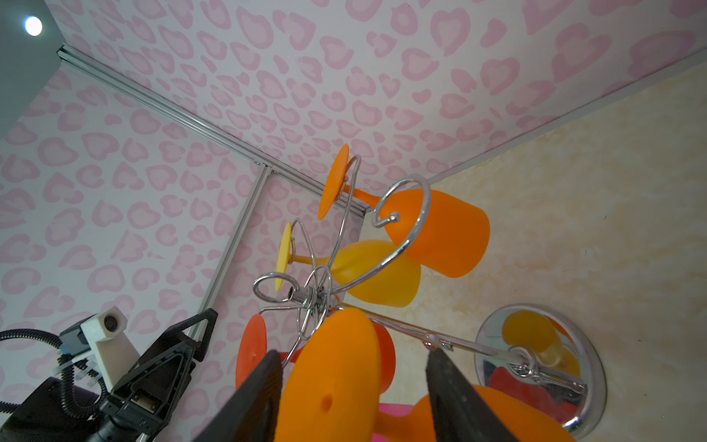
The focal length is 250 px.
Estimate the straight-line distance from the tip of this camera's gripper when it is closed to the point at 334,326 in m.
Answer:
0.043

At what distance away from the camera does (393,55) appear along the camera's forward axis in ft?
1.439

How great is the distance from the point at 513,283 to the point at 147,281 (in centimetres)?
85.6

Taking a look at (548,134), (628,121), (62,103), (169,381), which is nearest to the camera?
(169,381)

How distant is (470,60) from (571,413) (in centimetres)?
46.6

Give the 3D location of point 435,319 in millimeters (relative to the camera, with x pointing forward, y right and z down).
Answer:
(488, 165, 180)

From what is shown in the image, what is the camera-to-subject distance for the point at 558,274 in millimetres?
341

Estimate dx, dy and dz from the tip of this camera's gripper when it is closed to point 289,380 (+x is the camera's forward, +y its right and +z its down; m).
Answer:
(0.043, -0.033, 0.032)

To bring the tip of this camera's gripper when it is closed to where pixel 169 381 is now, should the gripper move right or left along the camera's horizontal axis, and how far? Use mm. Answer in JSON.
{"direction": "left", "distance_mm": 215}

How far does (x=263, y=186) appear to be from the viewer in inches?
32.86

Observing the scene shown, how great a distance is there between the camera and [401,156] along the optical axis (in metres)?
0.661

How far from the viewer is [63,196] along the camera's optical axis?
61.8cm

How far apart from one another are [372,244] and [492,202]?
296mm

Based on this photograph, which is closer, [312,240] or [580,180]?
[580,180]

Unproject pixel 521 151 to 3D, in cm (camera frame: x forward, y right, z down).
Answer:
(46.1, 31.9, -12.4)

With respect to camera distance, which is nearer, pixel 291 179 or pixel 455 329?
pixel 455 329

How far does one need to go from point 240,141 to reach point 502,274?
803 mm

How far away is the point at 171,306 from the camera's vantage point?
2.241 ft

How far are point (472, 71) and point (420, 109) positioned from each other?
4.55 inches

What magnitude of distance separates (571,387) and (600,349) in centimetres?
5.3

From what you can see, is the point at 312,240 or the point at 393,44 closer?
the point at 393,44

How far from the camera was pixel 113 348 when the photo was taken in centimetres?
30.1

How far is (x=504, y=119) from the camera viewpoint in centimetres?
48.0

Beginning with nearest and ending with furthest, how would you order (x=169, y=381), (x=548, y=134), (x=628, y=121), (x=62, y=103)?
(x=169, y=381) < (x=628, y=121) < (x=548, y=134) < (x=62, y=103)

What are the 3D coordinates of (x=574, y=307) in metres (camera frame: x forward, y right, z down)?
(0.313, 0.283, 0.100)

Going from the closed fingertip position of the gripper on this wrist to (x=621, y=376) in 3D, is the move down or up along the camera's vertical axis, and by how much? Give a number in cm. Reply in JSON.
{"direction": "down", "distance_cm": 10.1}

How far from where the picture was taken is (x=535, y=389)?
300 mm
